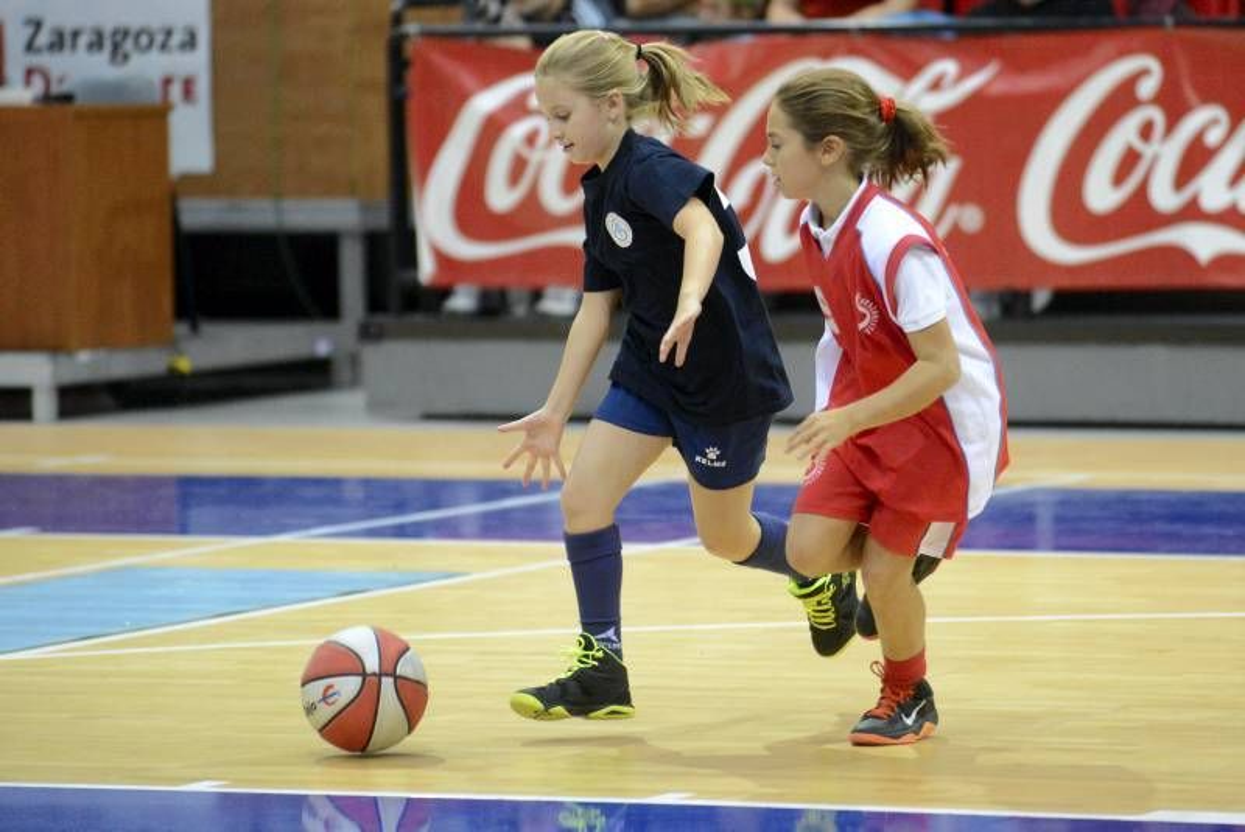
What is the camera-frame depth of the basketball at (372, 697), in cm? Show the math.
Edge pixels: (300, 689), (429, 690)
Real span across the view ≈ 27.9 cm
Span in the image = √((429 − 300)² + (690 − 689)²) = 129 px
Focal length ≈ 4360 px
Depth = focal length × real span / span in the image = 4360 × 27.9 / 129 = 943.0 cm
